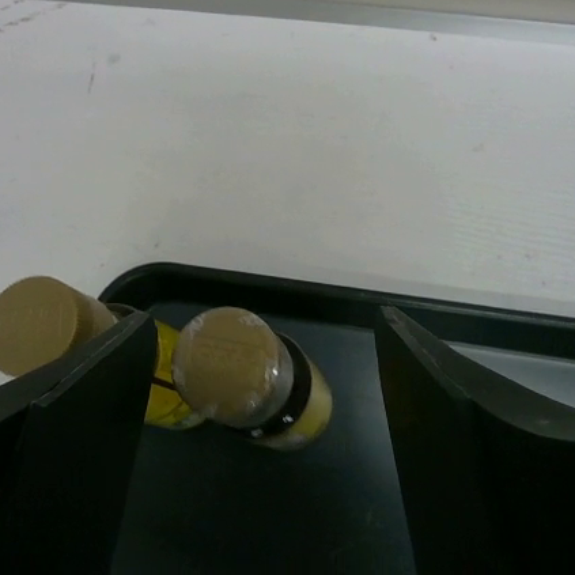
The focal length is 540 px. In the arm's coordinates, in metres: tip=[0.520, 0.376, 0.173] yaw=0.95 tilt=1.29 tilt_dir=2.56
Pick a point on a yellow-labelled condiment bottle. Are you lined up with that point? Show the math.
Yellow-labelled condiment bottle: pixel (242, 374)
Where the gripper would land if lowered straight down: (264, 322)
Error right in the picture ≈ -0.003 m
Error up in the picture ≈ -0.017 m
Picture right, in the arm's axes = (cos(yaw), sin(yaw)) = (cos(0.95), sin(0.95)) = (0.582, 0.813)
Picture up, in the arm's axes = (-sin(yaw), cos(yaw)) = (-0.813, 0.582)
Move = error right * picture right + error up * picture up = -0.003 * (0.582, 0.813) + (-0.017) * (-0.813, 0.582) = (0.012, -0.012) m
Target = tip + move = (0.520, 0.376) + (0.012, -0.012) = (0.532, 0.364) m
Distance to move = sqrt(0.012^2 + (-0.012)^2) = 0.017 m
Lined up (within 0.02 m)? 0.017 < 0.02, so yes
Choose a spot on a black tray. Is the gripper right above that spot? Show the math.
Black tray: pixel (220, 503)
Where the gripper would land if lowered straight down: (264, 322)
Error right in the picture ≈ -0.045 m
Error up in the picture ≈ -0.049 m
Picture right, in the arm's axes = (cos(yaw), sin(yaw)) = (cos(0.95), sin(0.95)) = (0.582, 0.813)
Picture up, in the arm's axes = (-sin(yaw), cos(yaw)) = (-0.813, 0.582)
Move = error right * picture right + error up * picture up = -0.045 * (0.582, 0.813) + (-0.049) * (-0.813, 0.582) = (0.014, -0.065) m
Target = tip + move = (0.520, 0.376) + (0.014, -0.065) = (0.534, 0.311) m
Distance to move = sqrt(0.014^2 + (-0.065)^2) = 0.066 m
Lined up (within 0.02 m)? 0.066 >= 0.02, so no
